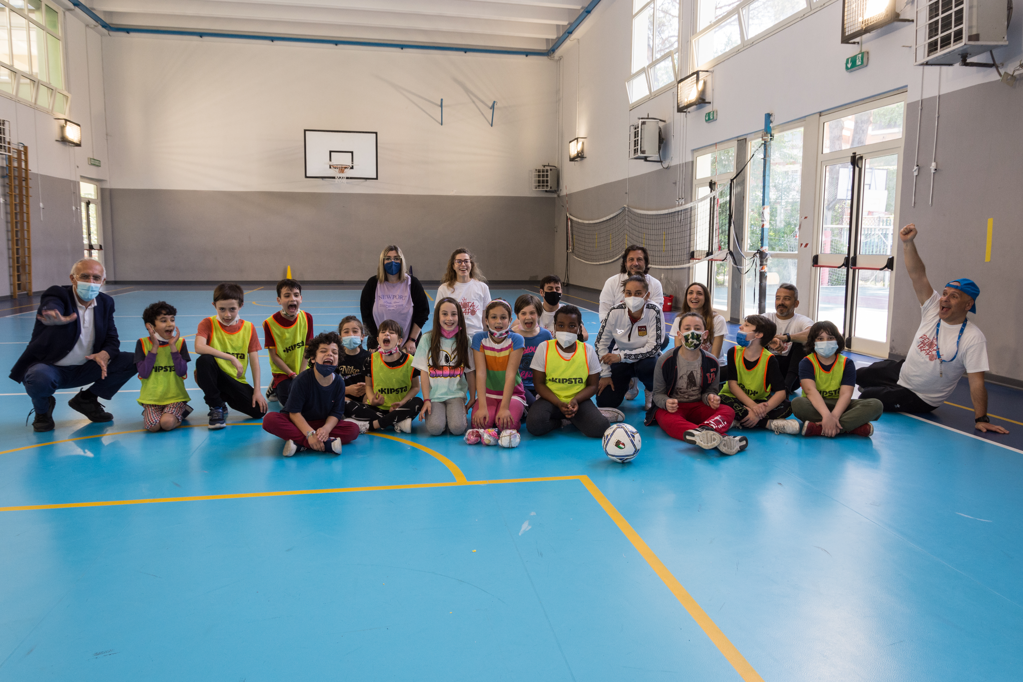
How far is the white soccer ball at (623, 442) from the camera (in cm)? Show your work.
Opposite edges: (621, 422), (621, 462)
Actual size ≈ 24.6 cm
Size in pixels = 462 - 422 = 40 px
Focal length ≈ 680 px
Distance from the camera = focal length * actual size / size in pixels = 680 * 24.6 / 40 = 418.2 cm
